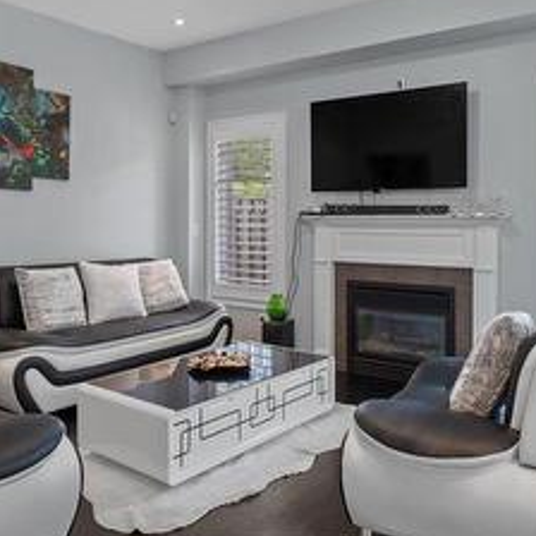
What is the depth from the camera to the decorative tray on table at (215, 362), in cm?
341.6
